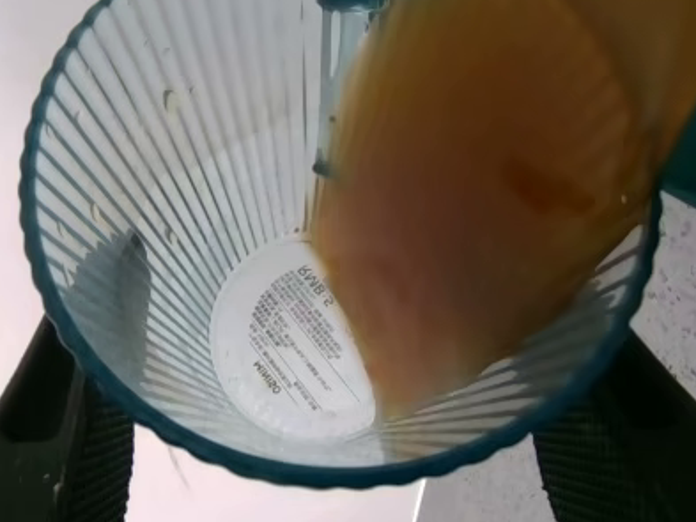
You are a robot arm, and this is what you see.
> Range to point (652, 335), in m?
Approx. 0.278 m.
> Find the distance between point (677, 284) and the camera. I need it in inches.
Approx. 10.1 in.
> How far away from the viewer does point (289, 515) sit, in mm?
Approx. 571 mm.
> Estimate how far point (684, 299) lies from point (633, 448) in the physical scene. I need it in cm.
Approx. 20.4 cm.
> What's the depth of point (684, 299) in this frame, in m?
Approx. 0.255 m.
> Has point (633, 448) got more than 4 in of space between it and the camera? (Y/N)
N.
